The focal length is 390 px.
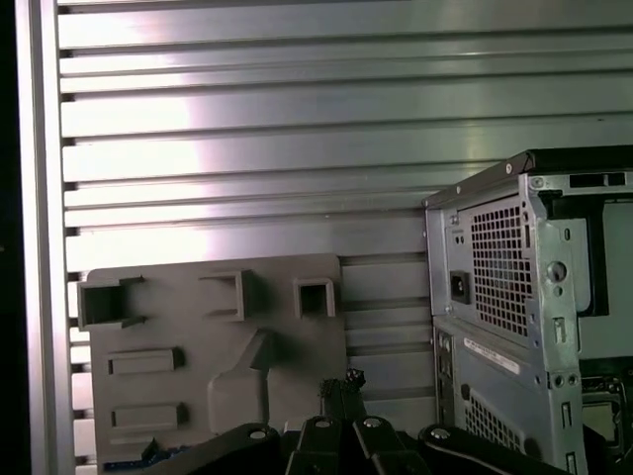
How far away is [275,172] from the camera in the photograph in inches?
13.59

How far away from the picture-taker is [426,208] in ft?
1.09

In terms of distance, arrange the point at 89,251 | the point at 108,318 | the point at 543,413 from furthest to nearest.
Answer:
the point at 89,251 > the point at 108,318 > the point at 543,413

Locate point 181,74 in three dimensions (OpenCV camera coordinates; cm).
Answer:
(-11.9, -15.0, 34.6)

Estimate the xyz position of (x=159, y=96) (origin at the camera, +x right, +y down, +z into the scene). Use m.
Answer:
(-0.138, -0.130, 0.345)

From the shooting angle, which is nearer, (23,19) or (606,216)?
(606,216)

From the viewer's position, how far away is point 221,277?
30.6cm

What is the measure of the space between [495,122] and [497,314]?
7.54 inches

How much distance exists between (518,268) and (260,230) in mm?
206

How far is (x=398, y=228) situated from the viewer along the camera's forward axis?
1.134ft

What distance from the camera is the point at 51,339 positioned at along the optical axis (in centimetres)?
33.9

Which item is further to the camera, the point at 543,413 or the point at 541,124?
the point at 541,124

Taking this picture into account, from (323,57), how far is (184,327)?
26.5 centimetres

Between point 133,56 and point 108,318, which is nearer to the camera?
point 108,318

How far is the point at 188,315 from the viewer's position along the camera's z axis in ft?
1.09

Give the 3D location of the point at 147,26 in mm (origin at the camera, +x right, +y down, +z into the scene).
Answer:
(-150, -194, 347)

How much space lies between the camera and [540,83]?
13.91 inches

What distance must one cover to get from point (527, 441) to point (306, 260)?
20.2 centimetres

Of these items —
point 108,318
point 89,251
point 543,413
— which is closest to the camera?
point 543,413

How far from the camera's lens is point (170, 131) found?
345 millimetres

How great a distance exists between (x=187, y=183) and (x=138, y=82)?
0.330 feet

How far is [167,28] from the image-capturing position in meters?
0.35

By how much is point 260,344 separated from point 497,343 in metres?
0.15
